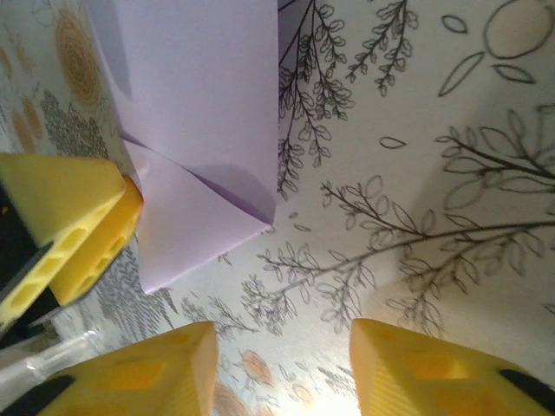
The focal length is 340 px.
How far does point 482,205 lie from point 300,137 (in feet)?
0.15

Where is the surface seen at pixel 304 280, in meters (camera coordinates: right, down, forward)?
(0.008, 0.023, 0.107)

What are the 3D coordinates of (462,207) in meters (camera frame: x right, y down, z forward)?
(0.037, 0.000, 0.068)

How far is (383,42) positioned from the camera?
2.63 inches

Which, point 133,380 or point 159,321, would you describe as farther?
point 159,321

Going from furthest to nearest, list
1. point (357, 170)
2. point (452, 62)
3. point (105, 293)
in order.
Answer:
point (105, 293) → point (357, 170) → point (452, 62)

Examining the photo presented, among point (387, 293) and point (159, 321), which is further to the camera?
point (159, 321)

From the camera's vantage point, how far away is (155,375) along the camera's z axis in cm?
7.0

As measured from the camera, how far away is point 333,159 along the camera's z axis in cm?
8.4

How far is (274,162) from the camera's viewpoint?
0.10m

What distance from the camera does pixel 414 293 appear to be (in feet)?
0.27

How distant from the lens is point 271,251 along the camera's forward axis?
11.3 cm

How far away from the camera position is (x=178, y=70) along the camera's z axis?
0.362ft

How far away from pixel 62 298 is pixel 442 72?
0.17 meters

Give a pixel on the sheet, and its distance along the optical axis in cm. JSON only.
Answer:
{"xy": [199, 95], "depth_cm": 10.8}

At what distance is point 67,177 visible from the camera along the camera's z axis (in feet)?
0.39

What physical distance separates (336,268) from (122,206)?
111 mm

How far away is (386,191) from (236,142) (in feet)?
0.16
